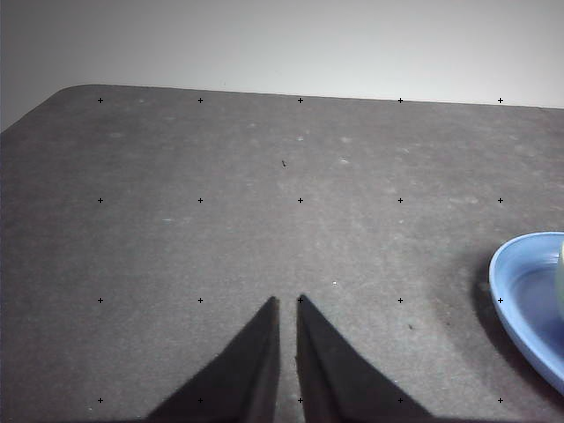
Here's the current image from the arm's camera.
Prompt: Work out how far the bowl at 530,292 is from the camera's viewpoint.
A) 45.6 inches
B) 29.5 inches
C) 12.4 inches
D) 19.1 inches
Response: C

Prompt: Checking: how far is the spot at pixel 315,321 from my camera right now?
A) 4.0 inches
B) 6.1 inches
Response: A

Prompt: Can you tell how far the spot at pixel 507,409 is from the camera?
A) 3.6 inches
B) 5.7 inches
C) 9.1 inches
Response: C

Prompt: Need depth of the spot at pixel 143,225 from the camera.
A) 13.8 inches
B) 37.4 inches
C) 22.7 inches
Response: A

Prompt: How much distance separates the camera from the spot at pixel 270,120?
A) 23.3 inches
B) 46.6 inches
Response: A

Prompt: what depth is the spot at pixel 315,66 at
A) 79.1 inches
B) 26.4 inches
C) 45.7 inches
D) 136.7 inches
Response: B

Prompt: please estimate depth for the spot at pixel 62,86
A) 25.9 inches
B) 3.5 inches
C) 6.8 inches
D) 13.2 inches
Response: A

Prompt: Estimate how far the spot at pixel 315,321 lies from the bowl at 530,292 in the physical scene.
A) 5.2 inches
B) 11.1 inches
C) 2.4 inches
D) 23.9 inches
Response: B

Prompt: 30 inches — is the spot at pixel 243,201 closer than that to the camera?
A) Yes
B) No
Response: A

